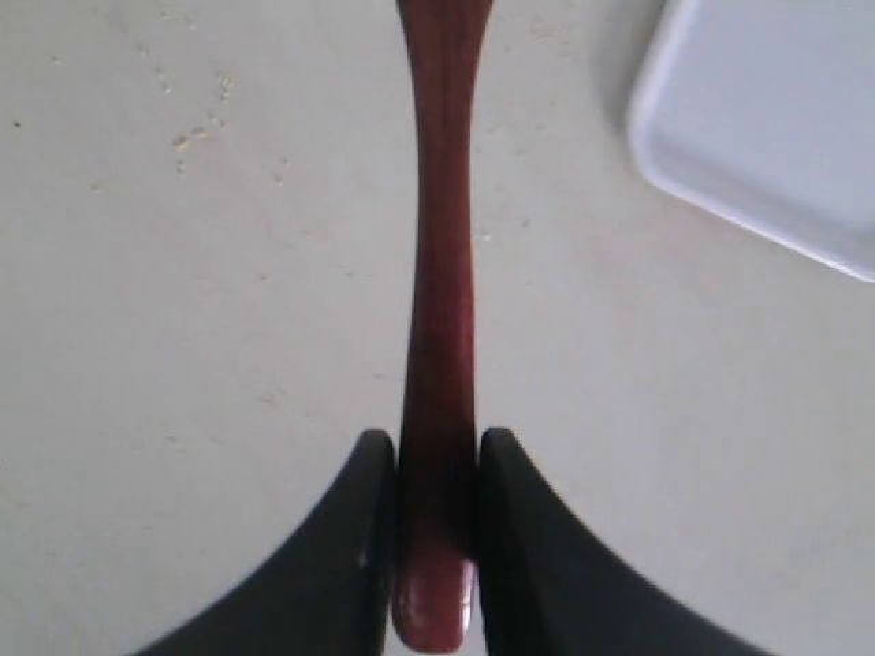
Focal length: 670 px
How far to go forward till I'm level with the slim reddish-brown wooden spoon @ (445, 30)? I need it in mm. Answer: 13
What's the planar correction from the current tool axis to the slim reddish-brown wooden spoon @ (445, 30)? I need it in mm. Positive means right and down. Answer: 2, -74
